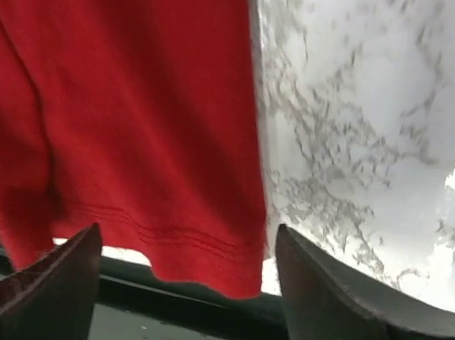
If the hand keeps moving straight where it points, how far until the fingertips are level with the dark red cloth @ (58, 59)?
Around 5.8 centimetres to go.
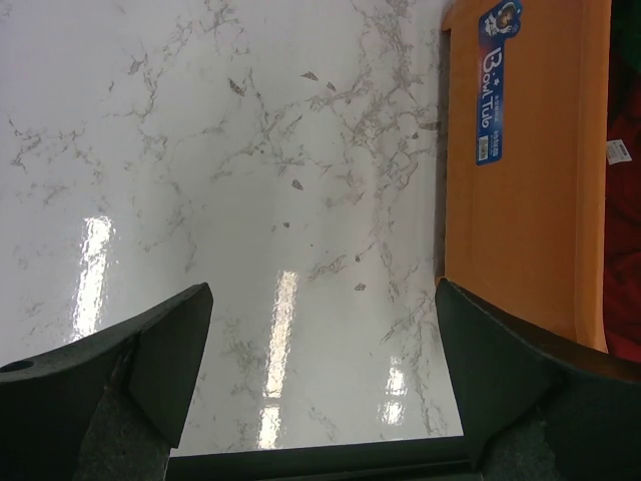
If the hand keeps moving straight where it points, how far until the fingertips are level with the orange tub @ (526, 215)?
Around 9.9 centimetres to go.
